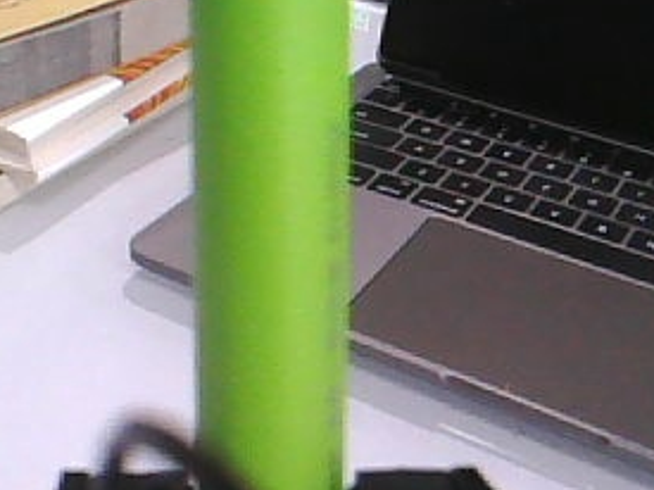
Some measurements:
[request] Work out how far point (434,315) is from the camera's viewpoint.
[reply] 40.3cm
[request] Which lies at a shorter distance from the camera: the green marker at (272,274) or point (58,217)?
[reply] The green marker at (272,274)
[request] From where this photo was taken, how far away is point (134,91)?
[reply] 48.0cm
[request] does the camera sit more than 5cm from point (322,360)
Answer yes or no.
[reply] Yes
[request] Which has the larger depth value, point (379,39) or point (376,386)?
[reply] Point (379,39)
[request] Depth reading at point (362,391)?
[reply] 37.8cm
